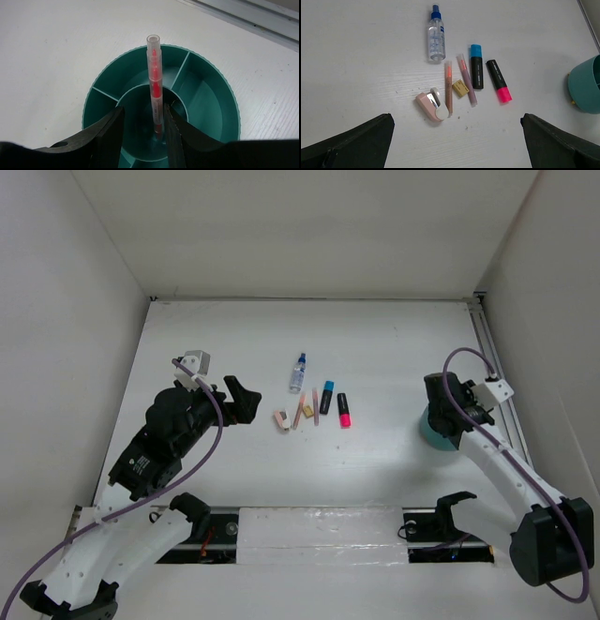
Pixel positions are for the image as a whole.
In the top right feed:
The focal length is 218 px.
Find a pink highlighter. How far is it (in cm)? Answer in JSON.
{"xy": [498, 80], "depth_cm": 49.5}
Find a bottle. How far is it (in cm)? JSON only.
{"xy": [436, 40], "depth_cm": 44.0}
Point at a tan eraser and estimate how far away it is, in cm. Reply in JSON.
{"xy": [460, 88], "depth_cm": 45.0}
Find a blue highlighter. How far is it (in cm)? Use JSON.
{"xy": [477, 65], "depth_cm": 48.1}
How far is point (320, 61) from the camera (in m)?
0.36
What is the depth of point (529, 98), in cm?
53.4
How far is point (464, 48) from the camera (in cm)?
49.9
